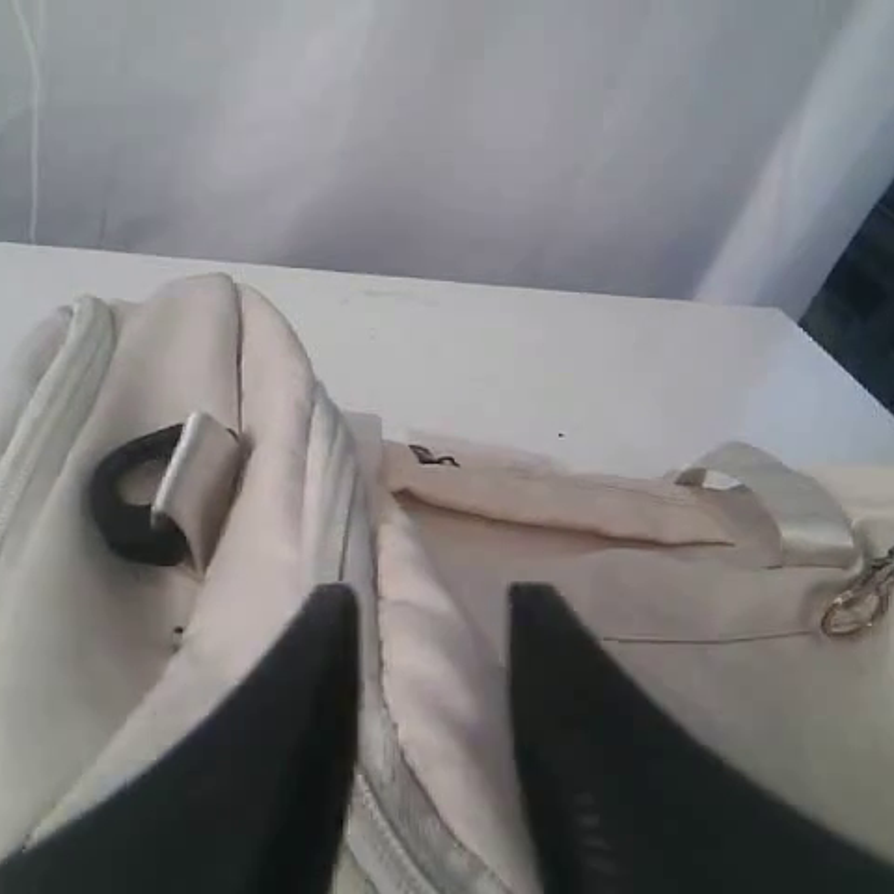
Cutting away the image from the top down, is the zipper at x=79, y=386 gone before the cream webbing strap at x=824, y=550?
yes
Is it true that the zipper at x=79, y=386 is closer to the camera than the cream webbing strap at x=824, y=550?
yes
If the aim is to nudge the cream webbing strap at x=824, y=550 so it ends up further from the zipper at x=79, y=386, should the gripper contact the cream webbing strap at x=824, y=550 on its right or left side from the camera's perspective?
left
If you cut the photo in half but wanted to keep the cream webbing strap at x=824, y=550, which half would you keep, left or right?
right
If you crop this photo from the bottom edge upward, is the cream webbing strap at x=824, y=550 the last of the two to be cut away, compared with the zipper at x=79, y=386?
no
